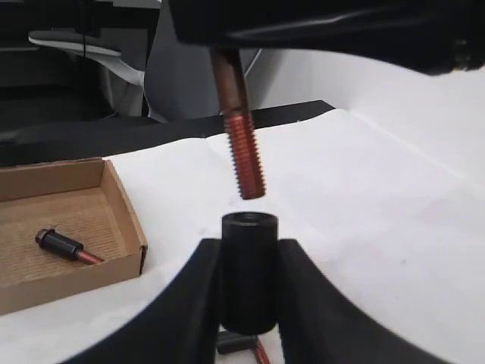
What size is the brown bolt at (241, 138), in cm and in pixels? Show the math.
Physical span ≈ 4.5 cm
Edges: (224, 49), (253, 199)
Span in the image = sqrt((253 - 224)^2 + (199 - 49)^2) = 153 px
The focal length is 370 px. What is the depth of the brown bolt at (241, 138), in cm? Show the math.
Depth = focal length * physical span / span in the image = 370 * 4.5 / 153 = 10.9 cm
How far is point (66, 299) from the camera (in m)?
0.335
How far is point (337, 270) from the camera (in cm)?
43.0
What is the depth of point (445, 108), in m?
0.682
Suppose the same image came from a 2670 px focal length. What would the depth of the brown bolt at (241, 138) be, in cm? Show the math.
Depth = focal length * physical span / span in the image = 2670 * 4.5 / 153 = 78.5 cm
